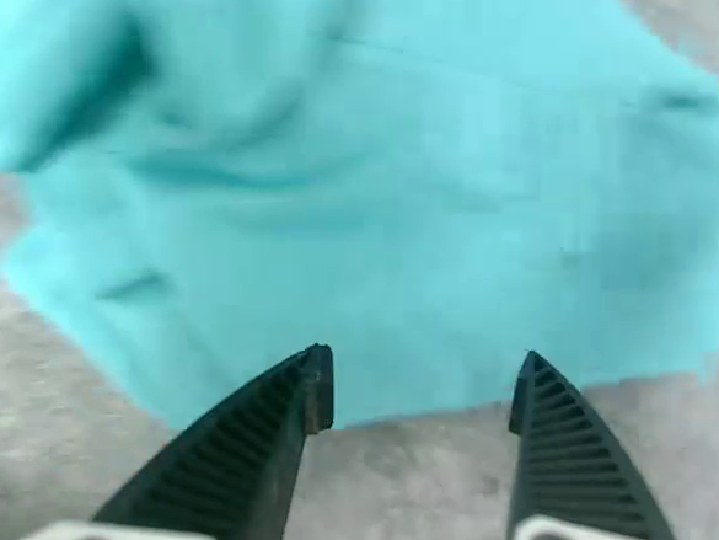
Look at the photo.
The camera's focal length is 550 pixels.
> I'm trying to tell which is farther from the camera, pixel (164, 431) or pixel (105, 160).
pixel (164, 431)
> what depth is the teal cloth at (376, 186) at
(in cm)
15.6 centimetres
> Estimate the real-world distance between the teal cloth at (376, 186) and pixel (441, 443). (in cm)
8.4 centimetres
> How far is pixel (441, 443) from where the picture was taken? (in cm)
17.6 centimetres
> Pixel (105, 160) from pixel (164, 431), distance? (in cm)
8.1 centimetres
> Distance of pixel (41, 305) from the lens? (in cm)
15.9 centimetres
> Guess how far pixel (264, 206) is from the lens. (in cm)
15.4 centimetres
